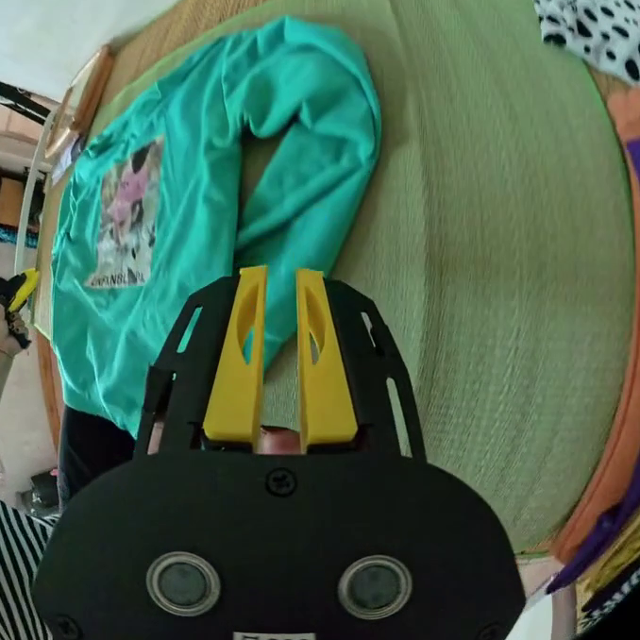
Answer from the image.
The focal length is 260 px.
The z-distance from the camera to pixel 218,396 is 67 mm.
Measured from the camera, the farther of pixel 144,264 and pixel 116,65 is pixel 116,65.
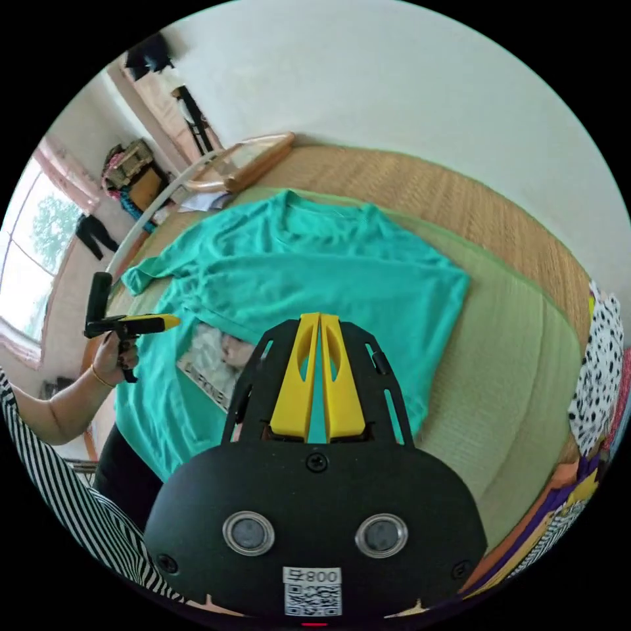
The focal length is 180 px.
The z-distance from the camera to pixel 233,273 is 386 mm.
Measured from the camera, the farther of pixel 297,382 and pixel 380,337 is pixel 380,337.
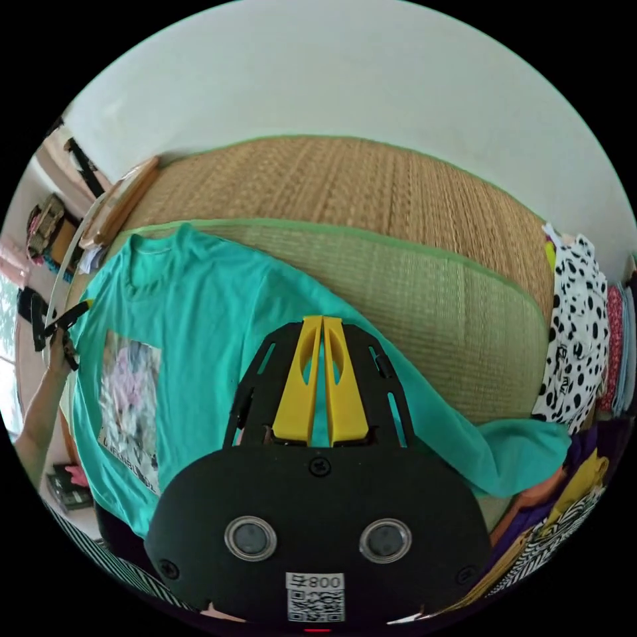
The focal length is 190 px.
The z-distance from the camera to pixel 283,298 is 223 mm.
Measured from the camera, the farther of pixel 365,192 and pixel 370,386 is pixel 365,192.
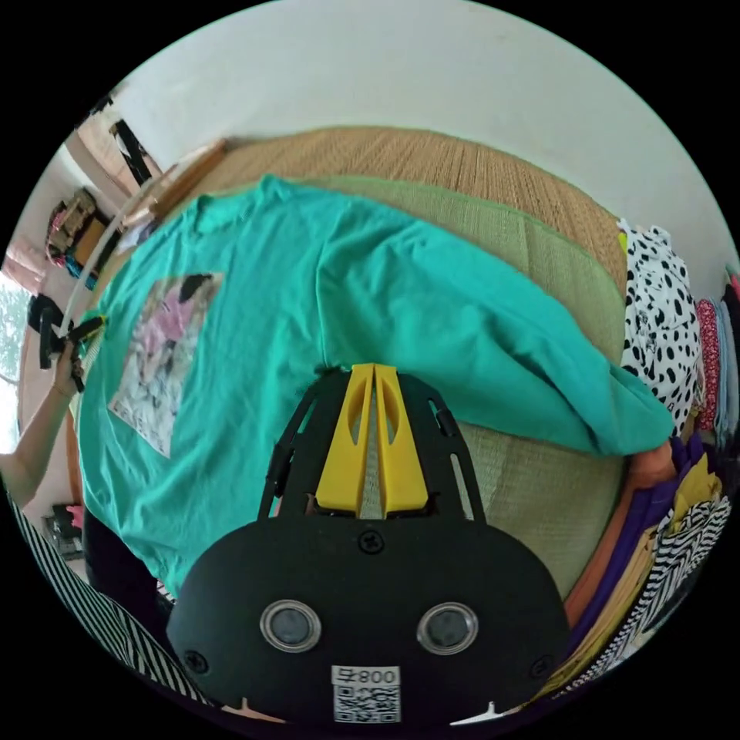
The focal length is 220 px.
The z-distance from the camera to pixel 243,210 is 286 mm.
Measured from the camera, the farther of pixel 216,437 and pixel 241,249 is pixel 241,249.
